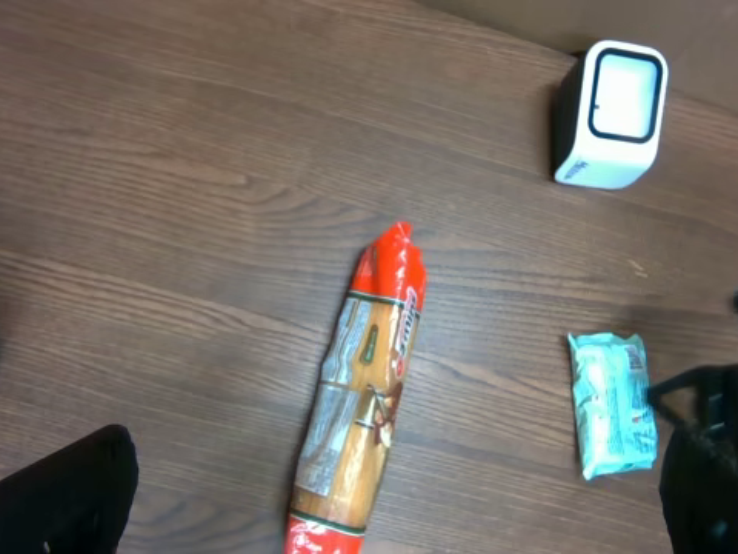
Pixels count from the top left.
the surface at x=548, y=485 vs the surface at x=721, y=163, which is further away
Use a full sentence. Of the pair the surface at x=548, y=485 and the surface at x=721, y=163, the one farther out is the surface at x=721, y=163.
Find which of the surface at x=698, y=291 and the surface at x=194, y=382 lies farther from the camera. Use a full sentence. Depth comparison of the surface at x=698, y=291 and the surface at x=194, y=382: the farther is the surface at x=698, y=291.
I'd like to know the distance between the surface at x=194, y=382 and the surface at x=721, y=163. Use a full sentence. The estimated distance from the surface at x=721, y=163 to the surface at x=194, y=382 is 61.7 cm.
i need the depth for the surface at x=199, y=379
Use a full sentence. The camera sees the surface at x=199, y=379 at a depth of 42.7 cm.
